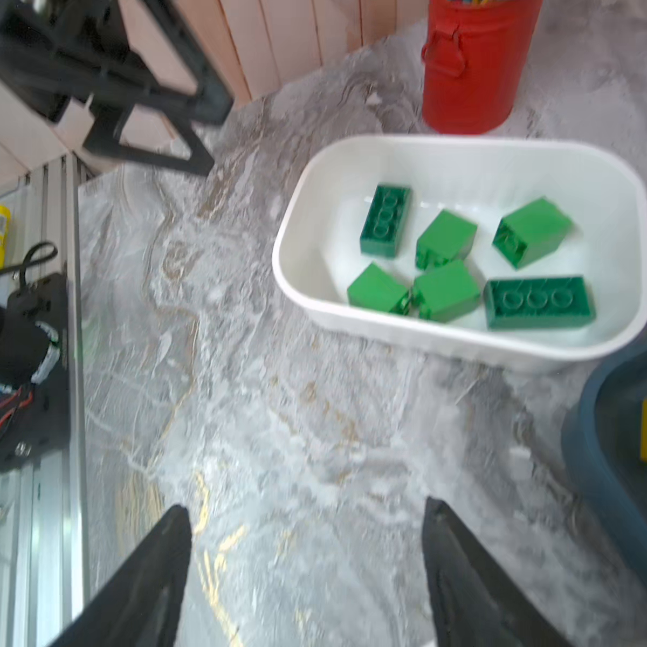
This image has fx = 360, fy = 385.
Would moving the gripper right in the camera's view bring it closer to the green lego at x=535, y=227?
Yes

From the viewpoint of someone looking back toward the camera, is the green brick at x=445, y=241 on their left or right?
Left

Swinging the camera left or right: which one points it more at the green brick at x=445, y=241?
Right

